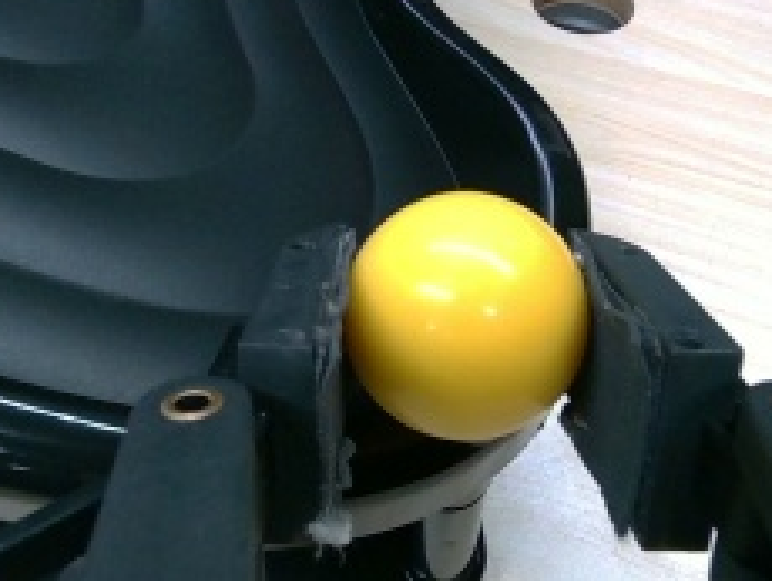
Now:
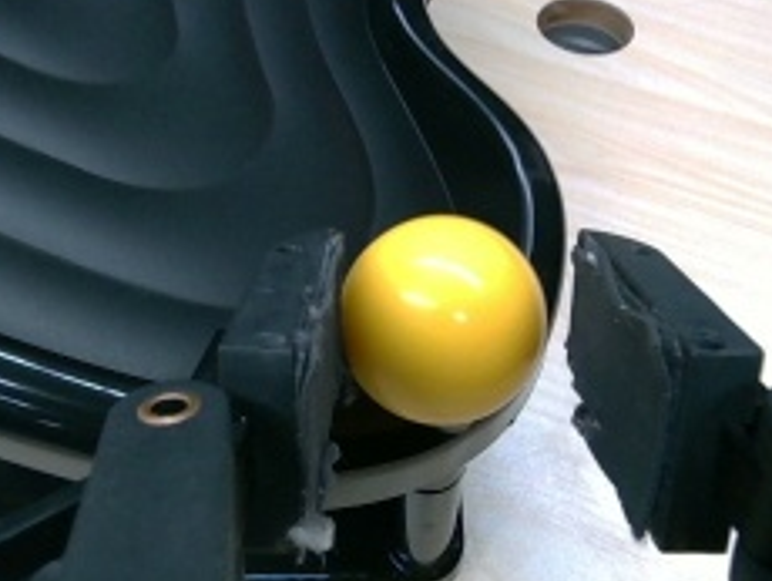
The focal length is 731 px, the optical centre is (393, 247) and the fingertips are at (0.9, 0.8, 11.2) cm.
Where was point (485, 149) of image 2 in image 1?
[493, 122]
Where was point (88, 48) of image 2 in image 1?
[41, 25]
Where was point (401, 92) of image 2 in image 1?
[395, 65]
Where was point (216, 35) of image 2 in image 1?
[187, 8]
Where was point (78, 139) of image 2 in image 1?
[29, 131]
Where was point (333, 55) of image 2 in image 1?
[317, 33]
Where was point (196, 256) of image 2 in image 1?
[174, 257]
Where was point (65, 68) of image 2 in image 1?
[13, 48]
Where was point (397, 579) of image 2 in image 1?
out of view
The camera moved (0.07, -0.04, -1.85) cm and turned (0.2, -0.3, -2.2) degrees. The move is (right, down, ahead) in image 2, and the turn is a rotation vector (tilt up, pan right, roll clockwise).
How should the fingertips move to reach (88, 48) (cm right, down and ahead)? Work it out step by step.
In image 1: (41, 25)
Lens distortion: small
Without the rotation = (41, 25) rotated by (-0.2, 0.3, 2.2) degrees = (55, 15)
Shift in x = 55 - 88 = -33 px
Pixels from centre = 55 - 393 = -338 px
Depth = (focal length * move right - pixels from centre * move ahead) / shift = (731 * 0.07 - (-338) * (-1.85)) / (-33) = (51.17 - 625.3) / (-33) = -574.13 / (-33) = 17.4 cm
Right of the camera = (x - centre x) * depth / focal length = (88 - 393) * 17.4 / 731 = -7.3 cm
Down from the camera = (y - centre y) * depth / focal length = (48 - 247) * 17.4 / 731 = -4.7 cm
From the fingertips = (right, down, depth) - fingertips = (-7.3, -4.7, 17.4) - (0.9, 0.8, 11.2) = (-8.2, -5.5, 6.2) cm
Between the fingers? no
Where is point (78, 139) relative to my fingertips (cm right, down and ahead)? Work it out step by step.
In image 1: (29, 131)
Lens distortion: small
Without the rotation = (29, 131) rotated by (-0.2, 0.3, 2.2) degrees = (39, 120)
Shift in x = 39 - 78 = -39 px
Pixels from centre = 39 - 393 = -354 px
Depth = (focal length * move right - pixels from centre * move ahead) / shift = (731 * 0.07 - (-354) * (-1.85)) / (-39) = (51.17 - 654.9) / (-39) = -603.73 / (-39) = 15.5 cm
Right of the camera = (x - centre x) * depth / focal length = (78 - 393) * 15.5 / 731 = -6.7 cm
Down from the camera = (y - centre y) * depth / focal length = (139 - 247) * 15.5 / 731 = -2.3 cm
From the fingertips = (right, down, depth) - fingertips = (-6.7, -2.3, 15.5) - (0.9, 0.8, 11.2) = (-7.6, -3.1, 4.3) cm
Between the fingers? no
